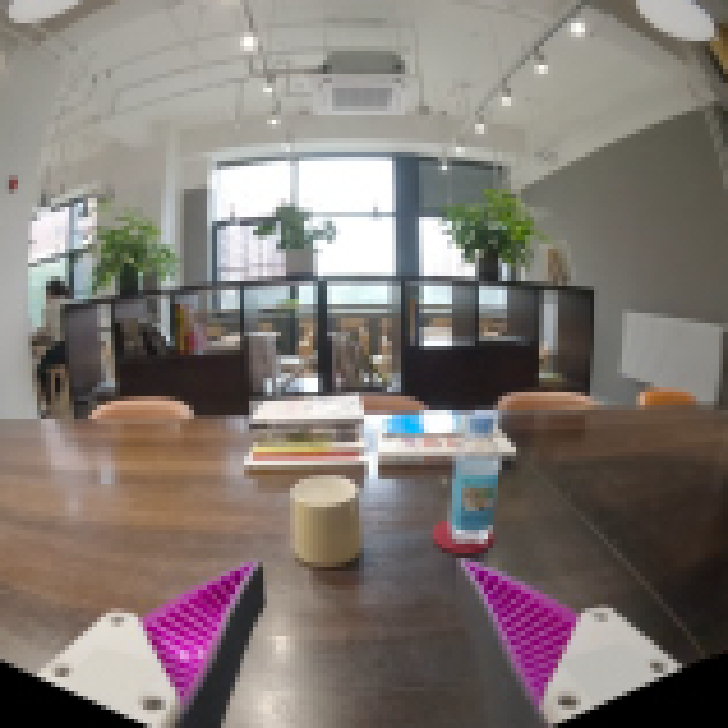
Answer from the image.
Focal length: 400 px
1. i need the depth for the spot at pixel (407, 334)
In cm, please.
about 191.1 centimetres
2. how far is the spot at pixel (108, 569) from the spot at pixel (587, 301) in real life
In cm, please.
about 242.0 centimetres
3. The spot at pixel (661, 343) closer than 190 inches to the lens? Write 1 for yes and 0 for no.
1
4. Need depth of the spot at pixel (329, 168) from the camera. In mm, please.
about 6369 millimetres
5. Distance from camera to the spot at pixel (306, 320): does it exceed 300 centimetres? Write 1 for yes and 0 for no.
1
